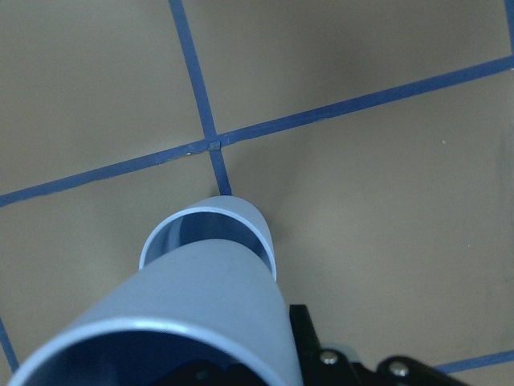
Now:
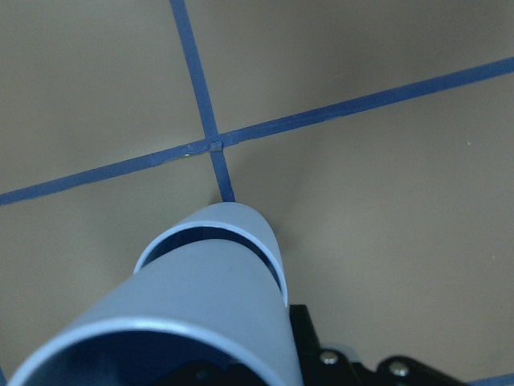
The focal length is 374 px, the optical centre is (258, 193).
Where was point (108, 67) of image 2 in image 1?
[115, 73]
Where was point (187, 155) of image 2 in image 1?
[188, 154]
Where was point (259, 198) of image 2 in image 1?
[255, 193]
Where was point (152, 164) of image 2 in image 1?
[156, 162]
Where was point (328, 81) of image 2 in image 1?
[317, 85]
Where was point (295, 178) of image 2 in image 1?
[288, 175]
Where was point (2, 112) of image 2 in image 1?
[17, 115]
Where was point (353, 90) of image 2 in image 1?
[341, 93]
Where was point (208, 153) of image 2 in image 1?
[207, 152]
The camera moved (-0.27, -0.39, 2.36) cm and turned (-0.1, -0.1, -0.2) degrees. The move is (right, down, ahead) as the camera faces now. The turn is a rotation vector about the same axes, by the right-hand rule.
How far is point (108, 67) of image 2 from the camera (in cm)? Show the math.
Match in image 1: (115, 73)
Lens distortion: small
Corrected for the turn = (115, 73) rotated by (0.1, 0.1, 0.2) degrees = (116, 72)
Shift in x = 116 - 108 = 8 px, too small to triangulate
Estimated depth ≈ 27.1 cm
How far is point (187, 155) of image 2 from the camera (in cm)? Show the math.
Match in image 1: (188, 154)
Lens distortion: small
Corrected for the turn = (188, 154) rotated by (0.1, 0.1, 0.2) degrees = (189, 153)
Shift in x = 189 - 187 = 2 px, too small to triangulate
Estimated depth ≈ 27.8 cm
